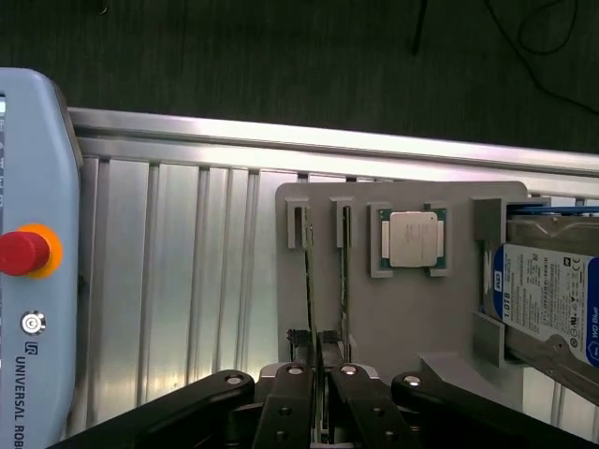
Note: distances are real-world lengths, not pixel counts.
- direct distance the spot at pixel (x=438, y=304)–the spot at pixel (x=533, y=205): 10 centimeters
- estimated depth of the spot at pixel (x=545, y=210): 24 centimeters
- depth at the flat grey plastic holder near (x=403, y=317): 30 centimeters
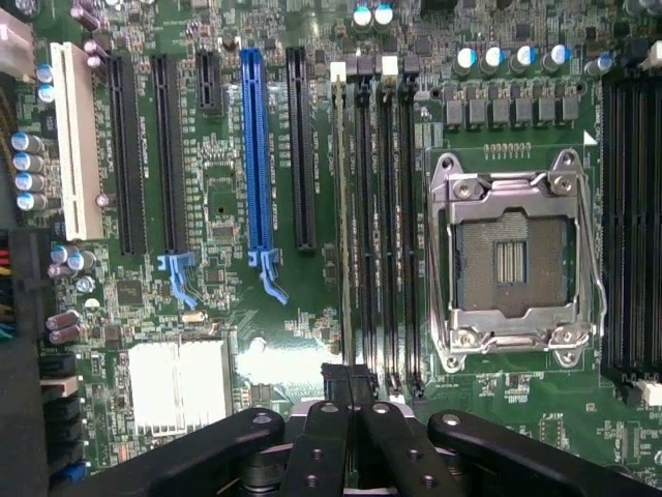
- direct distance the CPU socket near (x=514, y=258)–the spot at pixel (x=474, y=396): 7 centimeters
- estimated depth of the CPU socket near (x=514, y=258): 19 centimeters
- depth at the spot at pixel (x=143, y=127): 19 centimeters
